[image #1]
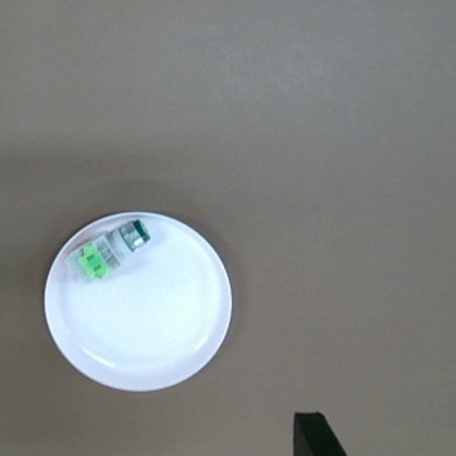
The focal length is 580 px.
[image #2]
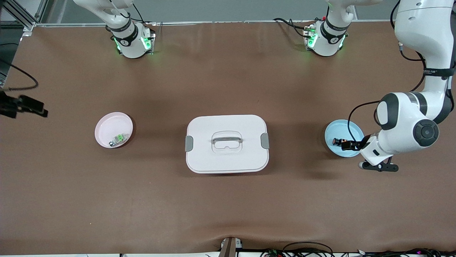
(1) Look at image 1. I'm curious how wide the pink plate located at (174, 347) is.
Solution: The real-world width of the pink plate located at (174, 347) is close to 18.5 cm.
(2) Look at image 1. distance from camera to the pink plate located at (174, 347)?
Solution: The pink plate located at (174, 347) is at a depth of 59.4 cm.
